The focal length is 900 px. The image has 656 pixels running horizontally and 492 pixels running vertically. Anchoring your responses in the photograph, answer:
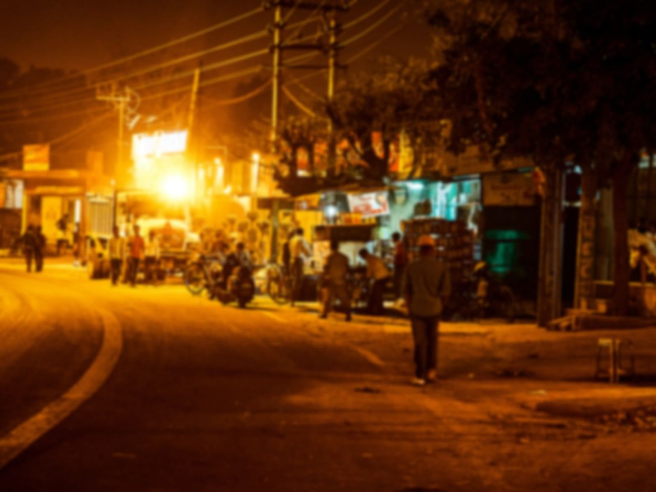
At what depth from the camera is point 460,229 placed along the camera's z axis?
70.0 feet

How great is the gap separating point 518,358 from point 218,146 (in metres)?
46.4

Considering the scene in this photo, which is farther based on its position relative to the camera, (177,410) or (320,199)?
(320,199)

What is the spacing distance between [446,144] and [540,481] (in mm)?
14006

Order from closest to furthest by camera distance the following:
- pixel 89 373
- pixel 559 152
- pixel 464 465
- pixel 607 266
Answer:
1. pixel 464 465
2. pixel 89 373
3. pixel 559 152
4. pixel 607 266

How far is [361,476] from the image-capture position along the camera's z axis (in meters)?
6.51

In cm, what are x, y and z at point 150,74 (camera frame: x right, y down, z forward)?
(-1370, -1319, 6956)

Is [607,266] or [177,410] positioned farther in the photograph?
[607,266]

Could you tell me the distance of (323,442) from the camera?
25.0 feet

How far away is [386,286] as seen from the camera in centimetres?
2457

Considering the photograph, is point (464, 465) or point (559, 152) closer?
point (464, 465)

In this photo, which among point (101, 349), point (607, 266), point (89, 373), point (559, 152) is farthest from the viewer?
point (607, 266)

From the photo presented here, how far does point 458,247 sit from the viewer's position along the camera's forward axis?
21328 mm

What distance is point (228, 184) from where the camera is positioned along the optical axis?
46.8 metres

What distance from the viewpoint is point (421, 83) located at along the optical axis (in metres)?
21.5

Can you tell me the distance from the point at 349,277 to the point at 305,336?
608 centimetres

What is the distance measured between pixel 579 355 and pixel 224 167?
3492cm

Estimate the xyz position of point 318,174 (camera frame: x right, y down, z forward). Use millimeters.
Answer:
(-314, -2466, 31218)

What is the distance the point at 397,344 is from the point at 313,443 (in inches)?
335

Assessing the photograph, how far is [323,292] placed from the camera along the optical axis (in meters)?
20.8

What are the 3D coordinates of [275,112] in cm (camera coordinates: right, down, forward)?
(-199, -508, 3430)

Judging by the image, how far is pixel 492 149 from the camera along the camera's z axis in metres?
17.3

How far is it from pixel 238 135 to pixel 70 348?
2591 inches
